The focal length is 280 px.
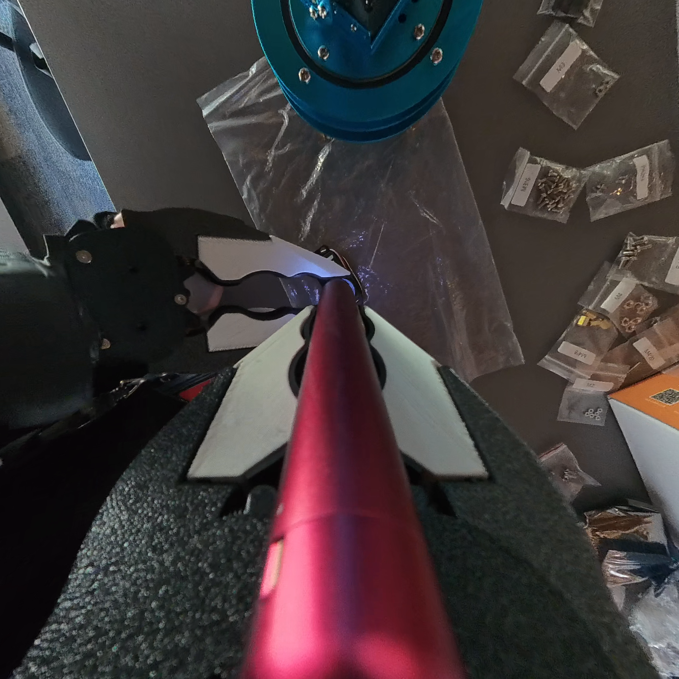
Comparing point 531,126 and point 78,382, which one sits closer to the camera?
point 78,382

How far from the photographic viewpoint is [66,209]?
1.10 m

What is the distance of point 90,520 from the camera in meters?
0.19

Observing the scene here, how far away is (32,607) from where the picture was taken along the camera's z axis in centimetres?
15.6

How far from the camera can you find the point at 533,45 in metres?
0.20

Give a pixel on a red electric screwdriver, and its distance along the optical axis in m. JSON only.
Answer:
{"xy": [341, 459], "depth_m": 0.049}

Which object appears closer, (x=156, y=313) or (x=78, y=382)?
(x=78, y=382)

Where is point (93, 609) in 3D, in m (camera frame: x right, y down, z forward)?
(-0.038, 0.042, 0.044)

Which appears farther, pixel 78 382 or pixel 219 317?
pixel 219 317

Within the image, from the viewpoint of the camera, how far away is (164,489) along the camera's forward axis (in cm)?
6.0

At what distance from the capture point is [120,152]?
24.7 cm

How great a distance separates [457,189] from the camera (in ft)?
0.75

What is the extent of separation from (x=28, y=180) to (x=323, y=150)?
152.5cm

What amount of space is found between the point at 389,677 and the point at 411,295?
23.8cm

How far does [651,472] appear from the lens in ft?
0.82

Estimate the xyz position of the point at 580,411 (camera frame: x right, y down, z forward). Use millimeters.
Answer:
(221, 66, 262)

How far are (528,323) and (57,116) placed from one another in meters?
1.29

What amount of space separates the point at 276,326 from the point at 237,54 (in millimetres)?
221
